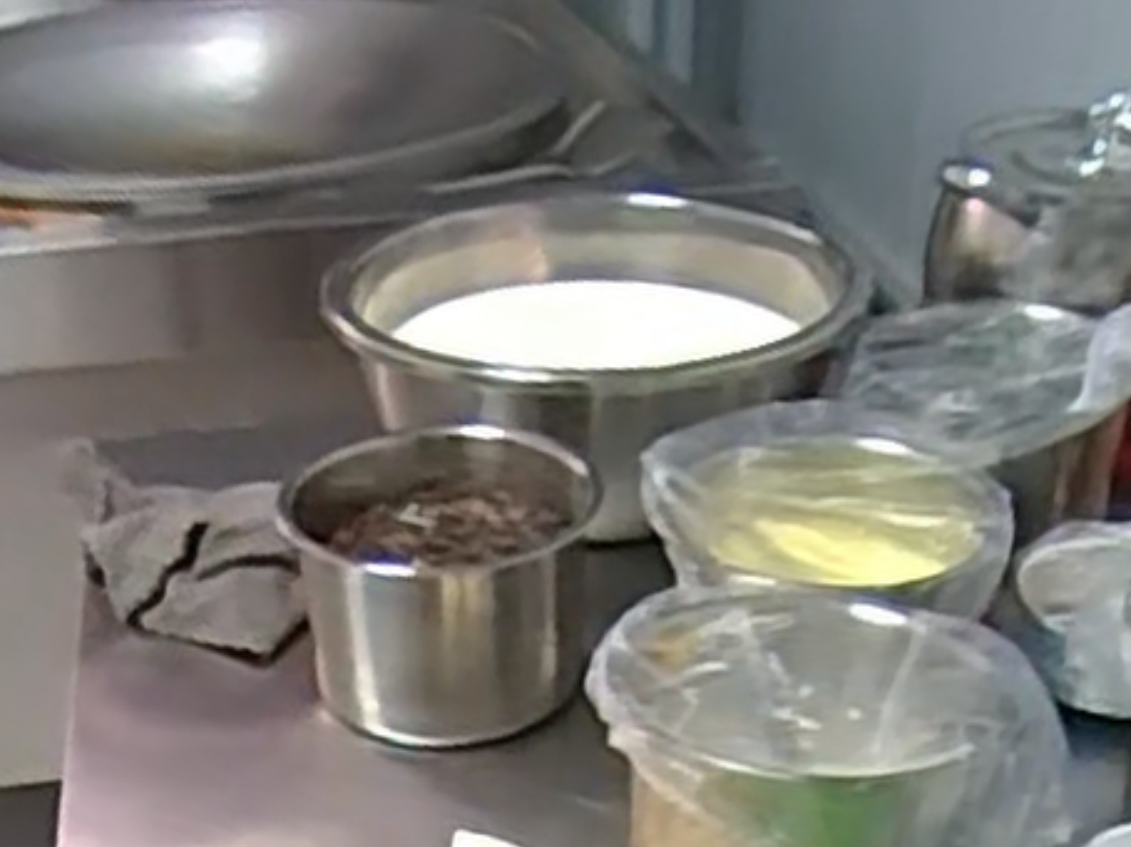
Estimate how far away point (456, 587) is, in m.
0.857
